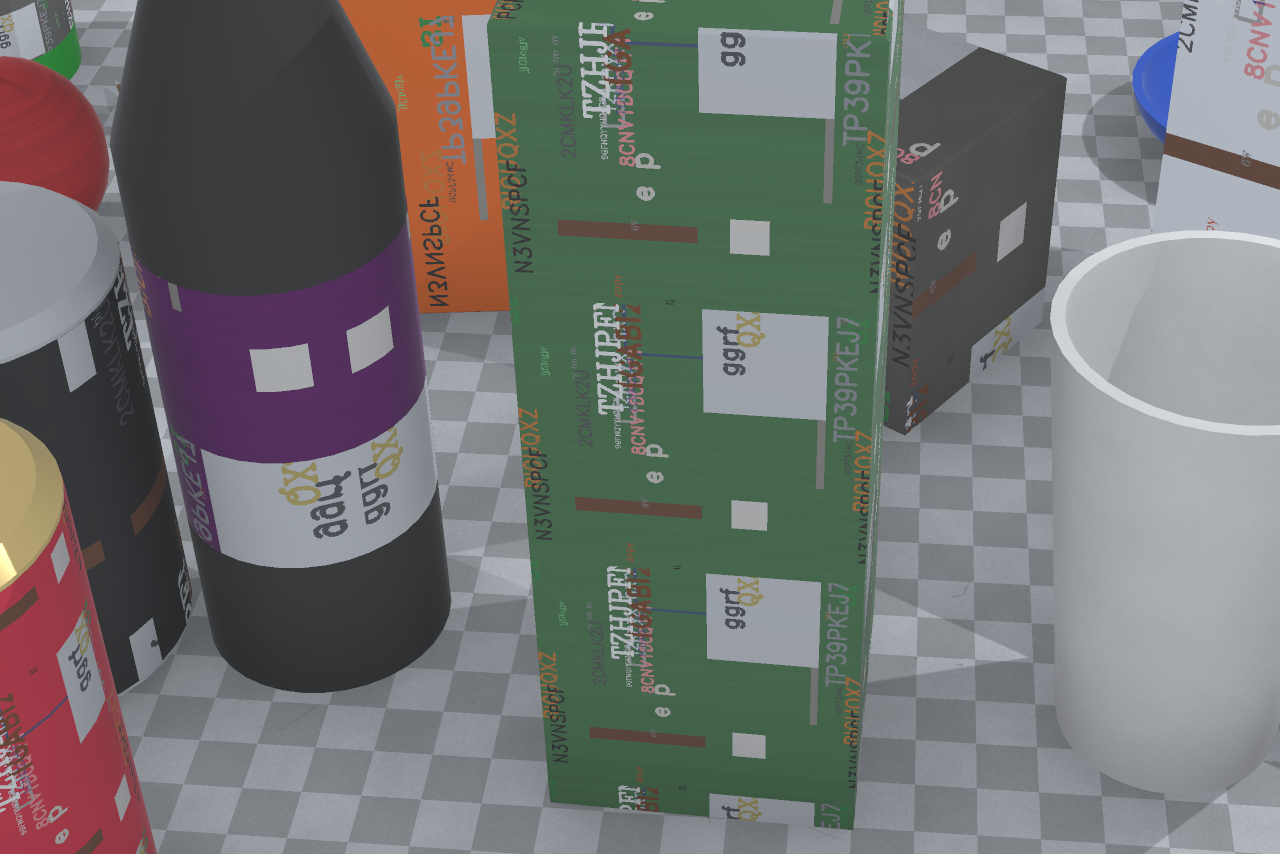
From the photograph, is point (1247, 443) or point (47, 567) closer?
point (47, 567)

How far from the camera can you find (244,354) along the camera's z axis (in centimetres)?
45.5

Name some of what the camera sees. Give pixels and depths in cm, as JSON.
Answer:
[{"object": "cup", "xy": [1168, 508], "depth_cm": 42.6}]

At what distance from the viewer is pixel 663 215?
38.5 centimetres

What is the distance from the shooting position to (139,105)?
0.434 m

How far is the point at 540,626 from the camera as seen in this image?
1.485 feet

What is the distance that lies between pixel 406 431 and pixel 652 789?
0.318 feet

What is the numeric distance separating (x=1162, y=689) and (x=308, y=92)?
21.7 centimetres

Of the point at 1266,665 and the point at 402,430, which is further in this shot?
the point at 402,430

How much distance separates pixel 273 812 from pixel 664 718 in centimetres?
9.4

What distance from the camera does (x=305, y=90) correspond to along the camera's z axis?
0.430 metres

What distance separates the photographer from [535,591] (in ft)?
1.466

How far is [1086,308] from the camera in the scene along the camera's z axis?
456 mm

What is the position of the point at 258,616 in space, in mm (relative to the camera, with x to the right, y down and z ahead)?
(-89, 44, 504)

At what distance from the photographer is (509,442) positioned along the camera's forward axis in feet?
1.938

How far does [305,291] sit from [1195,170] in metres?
0.245

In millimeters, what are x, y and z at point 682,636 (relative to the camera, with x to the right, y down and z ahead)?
(9, 43, 448)

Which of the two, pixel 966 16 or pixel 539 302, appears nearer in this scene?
pixel 539 302
